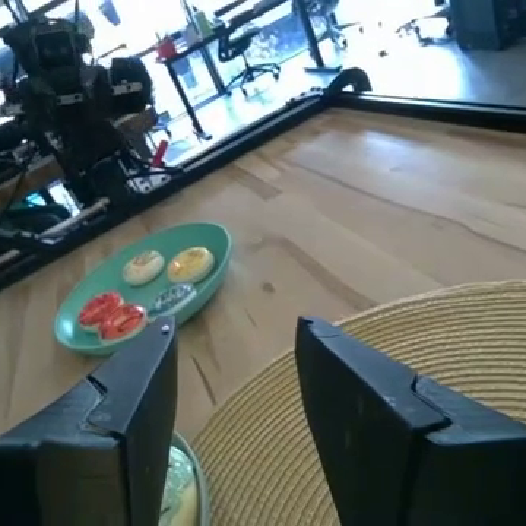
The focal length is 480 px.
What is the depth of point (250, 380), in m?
0.32
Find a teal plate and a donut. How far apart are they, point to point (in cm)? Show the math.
Teal plate: at (195, 234), depth ≈ 54.2 cm
Donut: at (142, 269), depth ≈ 52.2 cm
Offset across the image ≈ 7.0 cm
Depth offset = 54.2 - 52.2 = 2.0 cm
Distance = sqrt(offset across the image^2 + depth offset^2) = sqrt(7.0^2 + 2.0^2) = 7.3 cm
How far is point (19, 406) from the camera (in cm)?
43.2
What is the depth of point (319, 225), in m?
0.46
